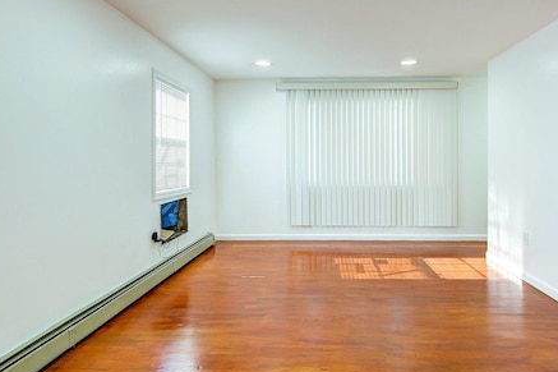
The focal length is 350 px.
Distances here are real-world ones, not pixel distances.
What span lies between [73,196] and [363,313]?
2.19 metres

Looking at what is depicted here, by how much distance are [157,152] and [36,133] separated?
1.50 metres

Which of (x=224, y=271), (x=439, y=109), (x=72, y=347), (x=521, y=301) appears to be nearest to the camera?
(x=72, y=347)

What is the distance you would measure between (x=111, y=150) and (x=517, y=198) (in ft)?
12.2

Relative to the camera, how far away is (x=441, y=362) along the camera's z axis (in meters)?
2.01

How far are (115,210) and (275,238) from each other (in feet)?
9.18

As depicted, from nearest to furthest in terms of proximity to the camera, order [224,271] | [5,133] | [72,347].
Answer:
[5,133] < [72,347] < [224,271]

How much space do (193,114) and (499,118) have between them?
3.61 metres

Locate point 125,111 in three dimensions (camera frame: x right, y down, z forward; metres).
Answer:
(-1.23, -0.61, 2.92)

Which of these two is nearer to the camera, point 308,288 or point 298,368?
point 298,368

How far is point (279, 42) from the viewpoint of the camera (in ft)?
11.2

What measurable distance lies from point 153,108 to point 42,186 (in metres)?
1.46

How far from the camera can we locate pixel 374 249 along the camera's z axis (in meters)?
4.62

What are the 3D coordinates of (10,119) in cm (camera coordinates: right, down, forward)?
(-134, -35, 188)

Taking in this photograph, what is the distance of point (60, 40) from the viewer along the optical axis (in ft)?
7.21

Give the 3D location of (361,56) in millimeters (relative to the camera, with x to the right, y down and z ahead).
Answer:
(967, -1486, 3795)

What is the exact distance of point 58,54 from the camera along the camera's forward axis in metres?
2.18

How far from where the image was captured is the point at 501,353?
2.07 m

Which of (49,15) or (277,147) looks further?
(277,147)

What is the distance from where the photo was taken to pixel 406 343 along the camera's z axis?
2243 mm

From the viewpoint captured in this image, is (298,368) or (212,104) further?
(212,104)

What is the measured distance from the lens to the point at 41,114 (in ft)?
6.80

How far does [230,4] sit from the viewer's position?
2543 millimetres
